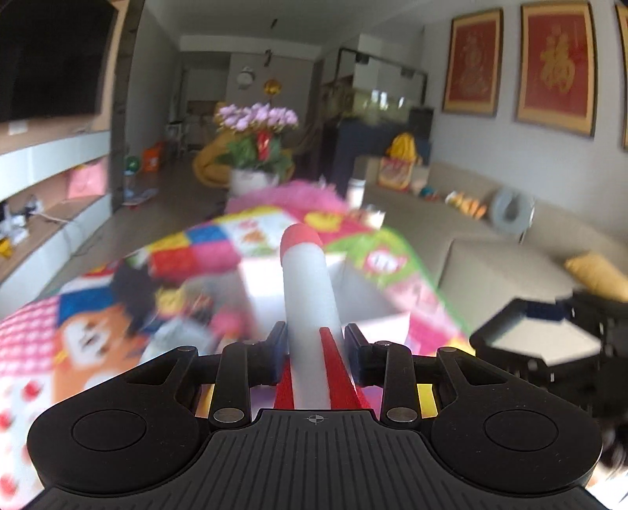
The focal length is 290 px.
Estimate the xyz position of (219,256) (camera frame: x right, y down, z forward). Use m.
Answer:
(-0.196, -0.006, 0.584)

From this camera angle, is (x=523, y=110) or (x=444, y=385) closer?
(x=444, y=385)

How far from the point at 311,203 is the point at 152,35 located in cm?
380.5

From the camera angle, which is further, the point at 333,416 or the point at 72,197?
the point at 72,197

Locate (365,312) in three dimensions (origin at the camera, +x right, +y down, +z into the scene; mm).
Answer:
(78, 82, 450)

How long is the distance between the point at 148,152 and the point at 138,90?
95.7 cm

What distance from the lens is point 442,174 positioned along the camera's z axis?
2.172m

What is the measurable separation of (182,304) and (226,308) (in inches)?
2.89

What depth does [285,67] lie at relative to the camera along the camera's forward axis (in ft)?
14.574

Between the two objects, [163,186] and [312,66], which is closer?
[163,186]

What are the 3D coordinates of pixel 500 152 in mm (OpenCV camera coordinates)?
(1342, -781, 1732)

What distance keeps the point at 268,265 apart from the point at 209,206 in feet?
7.188

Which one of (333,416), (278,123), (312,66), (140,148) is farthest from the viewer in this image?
(312,66)

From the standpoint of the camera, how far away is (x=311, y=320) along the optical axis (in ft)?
0.446

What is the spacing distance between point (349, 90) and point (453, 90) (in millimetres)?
985

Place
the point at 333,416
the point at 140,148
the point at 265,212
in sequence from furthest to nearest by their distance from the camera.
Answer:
the point at 140,148 > the point at 265,212 > the point at 333,416

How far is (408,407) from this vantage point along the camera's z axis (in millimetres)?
64

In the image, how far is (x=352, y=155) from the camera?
7.548 ft

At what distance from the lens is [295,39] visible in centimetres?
405.7

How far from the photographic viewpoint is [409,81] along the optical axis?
2.576 m

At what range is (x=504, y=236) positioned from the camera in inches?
56.79

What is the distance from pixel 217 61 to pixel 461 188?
488.6 centimetres

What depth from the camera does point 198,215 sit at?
2205 mm
